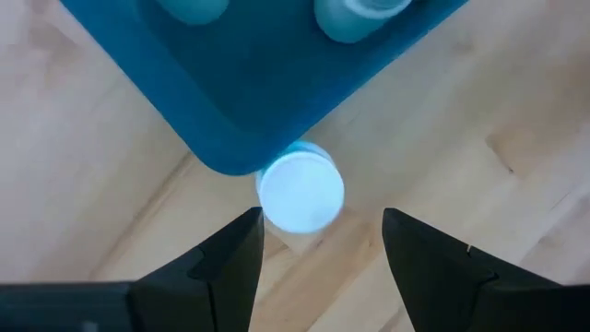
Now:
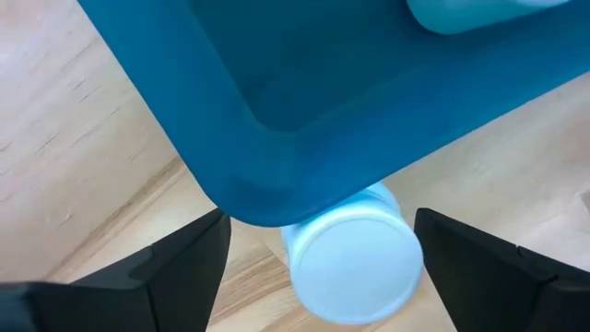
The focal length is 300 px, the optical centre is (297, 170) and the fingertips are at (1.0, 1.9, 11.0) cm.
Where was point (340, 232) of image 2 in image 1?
[286, 169]
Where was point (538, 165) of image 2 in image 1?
[445, 122]
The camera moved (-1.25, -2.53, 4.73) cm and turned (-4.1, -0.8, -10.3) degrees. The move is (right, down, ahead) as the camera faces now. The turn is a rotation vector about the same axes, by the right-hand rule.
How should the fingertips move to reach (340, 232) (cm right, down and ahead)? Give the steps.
Same point in image 1: (286, 169)
Lens distortion: small
With the camera's turn undone = (286, 169) rotated by (4.1, 0.8, 10.3) degrees = (292, 146)
Disparity in y = 146 - 232 = -86 px
Pixels from centre = 146 - 170 = -24 px
Depth = (focal length · move down - pixels from centre · move ahead) / disparity = (300 · (-2.53) - (-24) · 4.73) / (-86) = (-759 - (-113.52)) / (-86) = -645.48 / (-86) = 7.5 cm
Right of the camera = (x - centre x) · depth / focal length = (340 - 297) · 7.5 / 300 = 1.1 cm
Down from the camera = (y - centre y) · depth / focal length = (232 - 170) · 7.5 / 300 = 1.6 cm
Offset = (right, down, depth) - fingertips = (1.1, 1.6, 7.5) - (1.0, 1.9, 11.0) = (0.1, -0.3, -3.5) cm
If I closed now, would that point be between the fingertips? maybe
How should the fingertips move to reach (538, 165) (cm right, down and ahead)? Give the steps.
Same point in image 1: (445, 122)
Lens distortion: small
With the camera's turn undone = (445, 122) rotated by (4.1, 0.8, 10.3) degrees = (460, 128)
Disparity in x = 460 - 538 = -78 px
Pixels from centre = 460 - 297 = 163 px
Depth = (focal length · move right - pixels from centre · move ahead) / disparity = (300 · (-1.25) - 163 · 4.73) / (-78) = (-375 - 770.99) / (-78) = -1145.99 / (-78) = 14.7 cm
Right of the camera ≈ 12.0 cm
Down from the camera ≈ -0.3 cm
Offset = (right, down, depth) - fingertips = (12.0, -0.3, 14.7) - (1.0, 1.9, 11.0) = (11.0, -2.2, 3.7) cm
If I closed now, would that point be between the fingertips? no
